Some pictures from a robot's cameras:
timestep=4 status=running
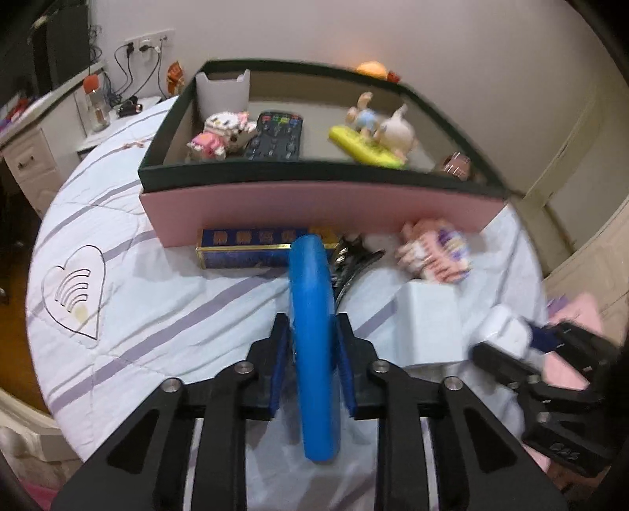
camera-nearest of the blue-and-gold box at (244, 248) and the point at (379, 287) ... blue-and-gold box at (244, 248)
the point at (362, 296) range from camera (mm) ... 141
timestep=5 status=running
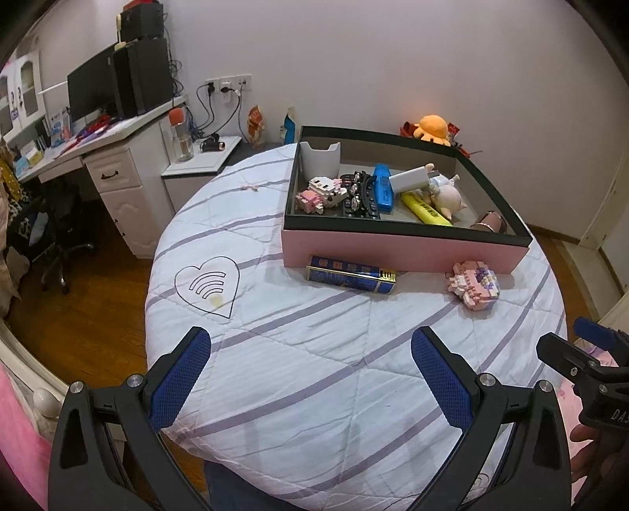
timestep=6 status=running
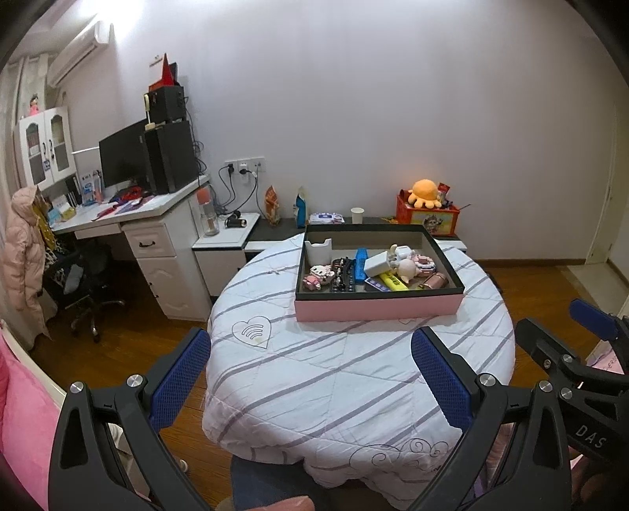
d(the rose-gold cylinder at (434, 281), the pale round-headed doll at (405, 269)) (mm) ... 67
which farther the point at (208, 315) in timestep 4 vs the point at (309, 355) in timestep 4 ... point at (208, 315) in timestep 4
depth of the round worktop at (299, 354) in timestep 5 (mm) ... 170
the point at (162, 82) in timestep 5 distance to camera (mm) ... 764
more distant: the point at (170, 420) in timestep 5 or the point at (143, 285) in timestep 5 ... point at (143, 285) in timestep 5
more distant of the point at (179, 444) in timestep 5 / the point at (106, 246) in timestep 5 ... point at (106, 246) in timestep 5
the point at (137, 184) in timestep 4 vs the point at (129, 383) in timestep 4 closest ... point at (129, 383) in timestep 4
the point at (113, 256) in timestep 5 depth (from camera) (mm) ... 1156
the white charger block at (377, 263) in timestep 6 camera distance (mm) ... 439
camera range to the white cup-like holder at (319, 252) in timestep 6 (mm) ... 477
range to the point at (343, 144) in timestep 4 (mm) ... 212
